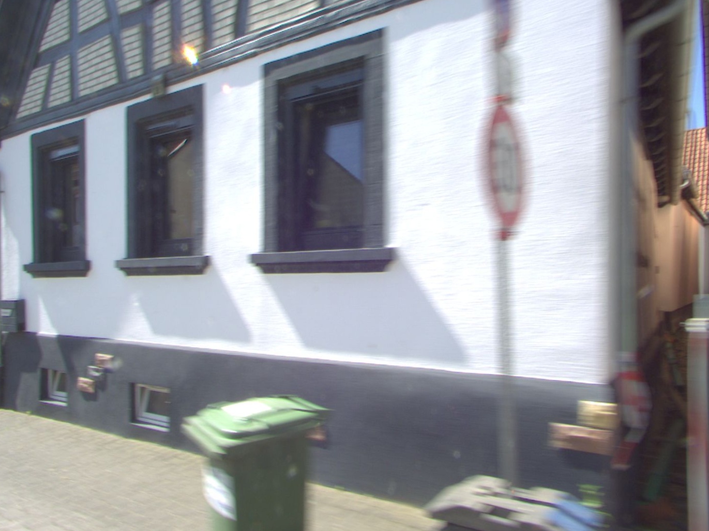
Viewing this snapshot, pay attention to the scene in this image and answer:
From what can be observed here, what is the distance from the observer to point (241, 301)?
13.8 feet

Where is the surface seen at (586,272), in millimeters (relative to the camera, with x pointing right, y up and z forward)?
(1267, -37, 2739)

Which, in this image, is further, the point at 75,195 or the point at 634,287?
the point at 75,195

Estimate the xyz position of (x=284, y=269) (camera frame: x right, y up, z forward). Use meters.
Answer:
(-0.53, -0.03, 3.91)

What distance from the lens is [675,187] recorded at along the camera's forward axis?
9.72m

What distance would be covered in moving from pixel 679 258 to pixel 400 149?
43.9 feet

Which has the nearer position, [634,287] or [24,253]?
[634,287]

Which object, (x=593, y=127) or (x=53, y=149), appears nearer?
(x=593, y=127)

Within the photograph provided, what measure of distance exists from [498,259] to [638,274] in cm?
86

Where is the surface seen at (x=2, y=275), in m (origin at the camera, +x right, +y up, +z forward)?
(-4.32, -0.13, 6.36)

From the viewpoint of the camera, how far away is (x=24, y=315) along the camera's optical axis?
6.10m

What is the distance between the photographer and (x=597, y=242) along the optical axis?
272cm

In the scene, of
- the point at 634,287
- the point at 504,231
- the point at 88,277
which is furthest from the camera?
the point at 88,277

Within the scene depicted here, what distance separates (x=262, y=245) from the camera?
403 cm

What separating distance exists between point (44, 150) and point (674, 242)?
1335 cm

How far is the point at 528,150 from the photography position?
8.79ft

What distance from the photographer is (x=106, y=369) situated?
5096 mm

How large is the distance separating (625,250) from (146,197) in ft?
13.8

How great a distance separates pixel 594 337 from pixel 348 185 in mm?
2105

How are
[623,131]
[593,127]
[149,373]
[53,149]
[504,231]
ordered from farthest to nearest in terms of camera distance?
[53,149] → [149,373] → [623,131] → [593,127] → [504,231]

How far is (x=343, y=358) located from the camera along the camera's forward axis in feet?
11.9

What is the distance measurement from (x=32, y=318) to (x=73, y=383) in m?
1.20

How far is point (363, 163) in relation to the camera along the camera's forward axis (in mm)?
3606
